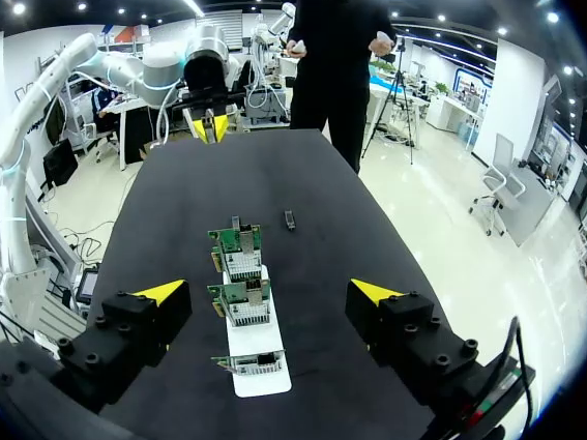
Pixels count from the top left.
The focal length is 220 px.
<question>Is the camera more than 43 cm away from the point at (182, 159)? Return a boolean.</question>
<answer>True</answer>
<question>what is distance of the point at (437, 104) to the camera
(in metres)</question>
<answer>3.345 m or so.</answer>
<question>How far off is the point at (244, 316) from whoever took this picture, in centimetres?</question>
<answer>Around 26.0 cm.</answer>
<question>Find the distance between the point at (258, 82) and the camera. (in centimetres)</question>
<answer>Its depth is about 210.1 cm.</answer>
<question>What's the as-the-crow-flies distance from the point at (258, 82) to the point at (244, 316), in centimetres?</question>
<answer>Roughly 251.3 cm in a straight line.</answer>
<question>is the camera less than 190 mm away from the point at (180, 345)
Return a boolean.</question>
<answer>False</answer>
